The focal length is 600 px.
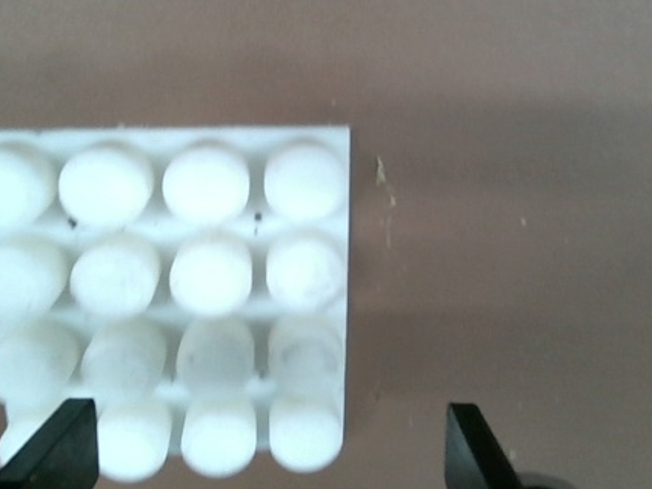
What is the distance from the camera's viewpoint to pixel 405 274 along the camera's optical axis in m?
0.228

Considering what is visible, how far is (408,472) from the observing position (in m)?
0.259

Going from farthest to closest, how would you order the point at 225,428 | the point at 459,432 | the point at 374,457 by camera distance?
1. the point at 374,457
2. the point at 225,428
3. the point at 459,432

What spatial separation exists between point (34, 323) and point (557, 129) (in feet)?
0.652

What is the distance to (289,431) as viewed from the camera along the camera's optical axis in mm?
222

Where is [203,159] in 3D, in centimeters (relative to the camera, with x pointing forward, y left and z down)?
(18.5, 3.8, -2.7)

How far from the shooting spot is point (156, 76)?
7.61 inches

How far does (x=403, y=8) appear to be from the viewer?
0.193 metres

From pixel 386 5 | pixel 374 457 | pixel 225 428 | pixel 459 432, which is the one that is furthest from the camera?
pixel 374 457

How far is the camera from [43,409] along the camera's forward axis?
0.214 metres

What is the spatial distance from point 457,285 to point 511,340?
34mm

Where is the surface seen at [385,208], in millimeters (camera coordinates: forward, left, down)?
(218, -22, -13)

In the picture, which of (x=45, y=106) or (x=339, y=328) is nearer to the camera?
(x=45, y=106)

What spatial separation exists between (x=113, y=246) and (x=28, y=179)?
34mm

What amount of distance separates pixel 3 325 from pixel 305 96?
0.437 feet

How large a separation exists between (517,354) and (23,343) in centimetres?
18.5

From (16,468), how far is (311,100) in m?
0.137

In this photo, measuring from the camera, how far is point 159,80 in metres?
0.194

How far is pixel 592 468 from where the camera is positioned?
0.268 m

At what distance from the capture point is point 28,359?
204mm

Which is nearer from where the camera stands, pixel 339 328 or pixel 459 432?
pixel 459 432

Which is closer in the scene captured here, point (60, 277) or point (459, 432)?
point (459, 432)

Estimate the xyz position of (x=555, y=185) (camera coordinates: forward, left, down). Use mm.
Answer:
(221, -85, -22)
